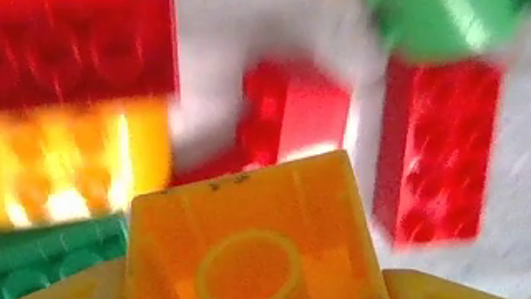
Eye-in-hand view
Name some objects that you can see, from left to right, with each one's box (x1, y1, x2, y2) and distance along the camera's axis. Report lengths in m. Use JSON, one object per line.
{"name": "red toy brick", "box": [174, 60, 350, 184], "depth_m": 0.177}
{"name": "red toy brick", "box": [373, 56, 503, 246], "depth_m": 0.205}

